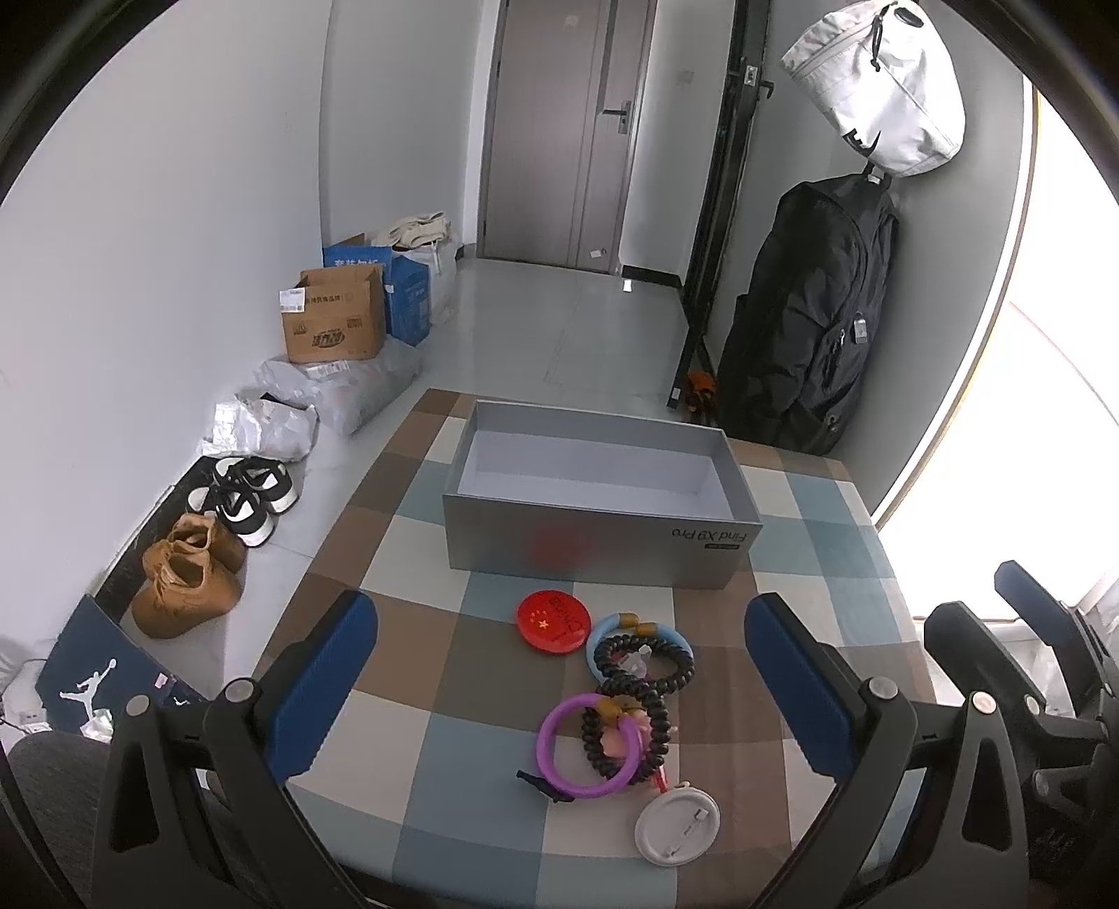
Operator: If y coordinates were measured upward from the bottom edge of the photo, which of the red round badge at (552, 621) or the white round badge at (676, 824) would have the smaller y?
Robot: the white round badge
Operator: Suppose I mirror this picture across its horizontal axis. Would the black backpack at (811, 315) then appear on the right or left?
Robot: right
